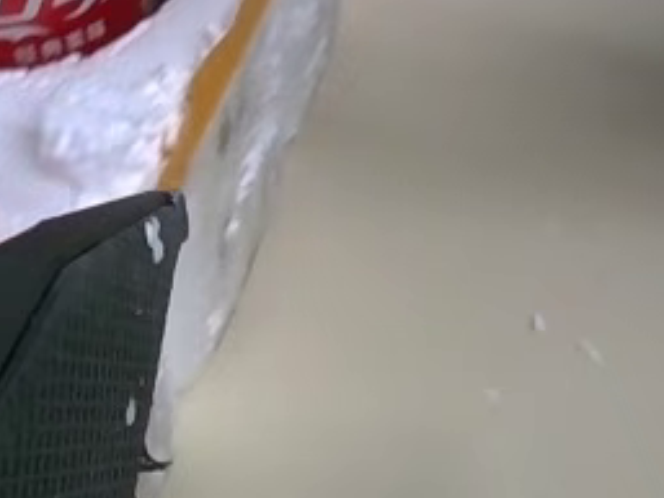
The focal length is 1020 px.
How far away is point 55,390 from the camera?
0.244 ft

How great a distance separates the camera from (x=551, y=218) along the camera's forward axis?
0.279 m

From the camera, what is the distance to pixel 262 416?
0.798 feet

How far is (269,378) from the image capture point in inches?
9.81

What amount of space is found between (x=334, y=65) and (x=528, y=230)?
0.081m

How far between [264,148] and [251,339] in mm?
47

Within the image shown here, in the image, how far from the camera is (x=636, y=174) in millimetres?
289

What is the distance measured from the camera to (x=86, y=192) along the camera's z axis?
0.166 m

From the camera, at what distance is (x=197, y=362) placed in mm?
241

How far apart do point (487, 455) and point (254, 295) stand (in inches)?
2.75

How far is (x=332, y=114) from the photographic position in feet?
0.982

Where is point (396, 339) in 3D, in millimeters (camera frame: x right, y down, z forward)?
(16, 22, 256)

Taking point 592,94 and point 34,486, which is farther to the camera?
point 592,94

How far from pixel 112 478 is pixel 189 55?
0.111 m

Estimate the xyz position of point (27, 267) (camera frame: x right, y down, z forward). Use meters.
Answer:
(-0.022, 0.001, 0.079)

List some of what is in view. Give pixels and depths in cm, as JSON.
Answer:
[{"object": "crate", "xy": [264, 42], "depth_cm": 21.7}]

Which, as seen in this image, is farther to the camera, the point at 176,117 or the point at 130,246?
the point at 176,117

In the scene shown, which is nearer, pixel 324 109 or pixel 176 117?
pixel 176 117
